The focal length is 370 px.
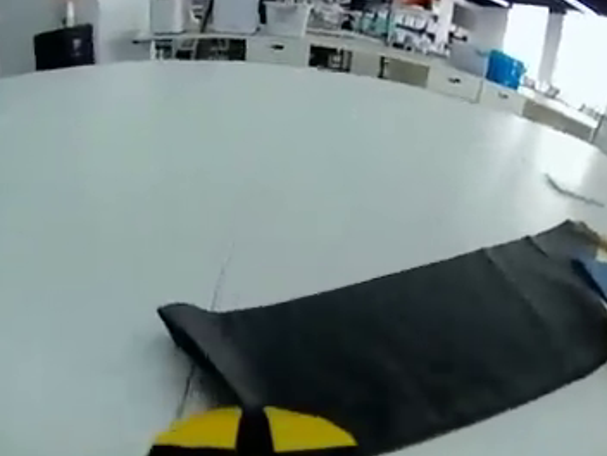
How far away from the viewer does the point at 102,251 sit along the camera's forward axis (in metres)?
0.217

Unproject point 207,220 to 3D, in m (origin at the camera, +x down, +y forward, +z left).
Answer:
(-0.006, 0.263, 0.070)

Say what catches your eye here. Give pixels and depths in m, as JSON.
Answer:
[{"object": "blue bin", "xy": [506, 68], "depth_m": 2.306}, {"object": "dark sleeve", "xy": [407, 344], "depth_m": 0.187}, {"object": "broad white table", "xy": [30, 284], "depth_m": 0.179}, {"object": "small dark box", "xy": [64, 45], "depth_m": 1.653}]

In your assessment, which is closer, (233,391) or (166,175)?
(233,391)

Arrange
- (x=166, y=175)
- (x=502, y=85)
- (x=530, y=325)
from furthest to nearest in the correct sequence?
1. (x=502, y=85)
2. (x=166, y=175)
3. (x=530, y=325)

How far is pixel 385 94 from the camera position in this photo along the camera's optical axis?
30.83 inches

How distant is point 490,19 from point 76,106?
7574 mm

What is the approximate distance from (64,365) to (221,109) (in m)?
0.447

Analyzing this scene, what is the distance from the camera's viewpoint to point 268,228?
10.35 inches

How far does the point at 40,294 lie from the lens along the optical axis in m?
0.174

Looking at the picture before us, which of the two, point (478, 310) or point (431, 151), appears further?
point (431, 151)

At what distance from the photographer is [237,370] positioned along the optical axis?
0.152 metres

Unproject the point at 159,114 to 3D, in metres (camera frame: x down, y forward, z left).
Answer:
(-0.166, 0.476, 0.201)

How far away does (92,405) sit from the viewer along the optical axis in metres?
0.128

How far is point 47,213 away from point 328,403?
259 mm

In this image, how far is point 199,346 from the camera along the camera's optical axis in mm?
154

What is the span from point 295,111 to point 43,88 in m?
0.628

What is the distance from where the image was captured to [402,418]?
14.8 centimetres
